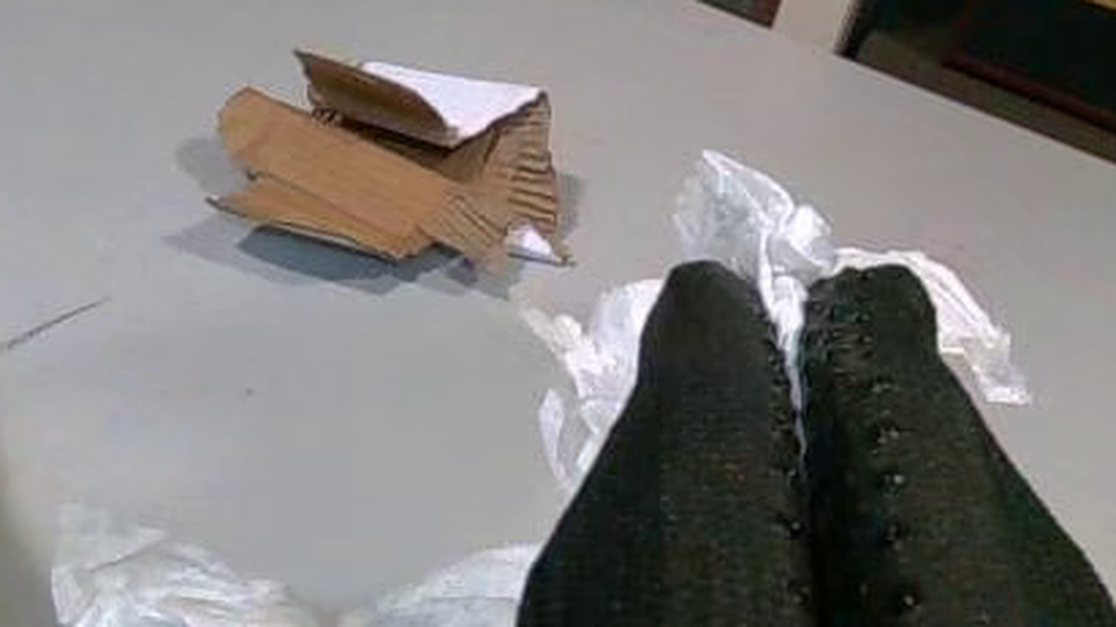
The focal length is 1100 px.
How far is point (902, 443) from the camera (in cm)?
7.0
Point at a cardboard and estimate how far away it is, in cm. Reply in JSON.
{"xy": [367, 169], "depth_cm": 32.0}
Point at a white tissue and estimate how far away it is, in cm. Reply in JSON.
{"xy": [737, 215], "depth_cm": 11.2}
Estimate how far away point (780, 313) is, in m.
0.10
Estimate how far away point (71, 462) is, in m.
0.22
